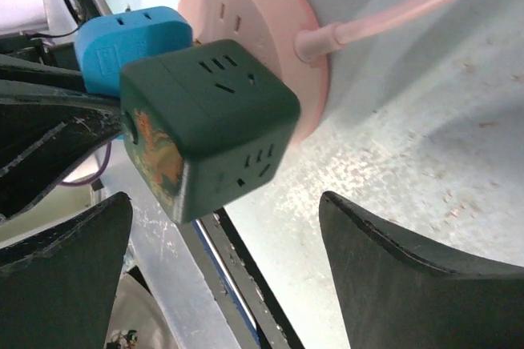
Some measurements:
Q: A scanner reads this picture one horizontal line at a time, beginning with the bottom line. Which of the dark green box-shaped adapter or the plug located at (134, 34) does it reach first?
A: the dark green box-shaped adapter
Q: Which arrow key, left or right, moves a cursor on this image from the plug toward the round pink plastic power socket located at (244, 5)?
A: right
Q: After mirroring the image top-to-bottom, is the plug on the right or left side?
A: left
